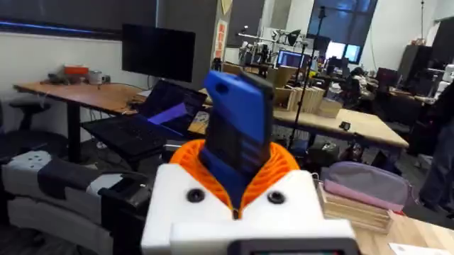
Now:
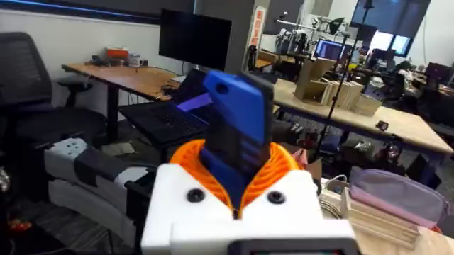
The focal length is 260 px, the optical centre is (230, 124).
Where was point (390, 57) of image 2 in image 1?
[344, 64]
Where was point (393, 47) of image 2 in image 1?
[346, 55]
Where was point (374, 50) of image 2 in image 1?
[330, 58]
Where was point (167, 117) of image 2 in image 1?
[135, 129]
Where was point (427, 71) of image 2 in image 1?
[378, 75]
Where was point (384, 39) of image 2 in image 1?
[337, 48]
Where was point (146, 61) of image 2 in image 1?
[108, 78]
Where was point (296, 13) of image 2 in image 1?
[255, 27]
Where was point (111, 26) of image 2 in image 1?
[68, 43]
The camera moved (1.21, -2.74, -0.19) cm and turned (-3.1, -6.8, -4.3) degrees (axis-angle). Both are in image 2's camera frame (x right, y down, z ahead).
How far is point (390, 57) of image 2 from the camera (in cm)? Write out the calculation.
Same point in image 1: (344, 64)
Lens distortion: small
Corrected for the turn = (344, 64) rotated by (3.1, 6.8, 4.3) degrees = (390, 55)
Disparity in y = 55 − 57 = -2 px, too small to triangulate
Depth ≈ 570.5 cm
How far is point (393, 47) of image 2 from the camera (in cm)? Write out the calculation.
Same point in image 1: (346, 55)
Lens distortion: small
Corrected for the turn = (346, 55) rotated by (3.1, 6.8, 4.3) degrees = (393, 46)
Disparity in y = 46 − 47 = -1 px, too small to triangulate
Depth ≈ 566.3 cm
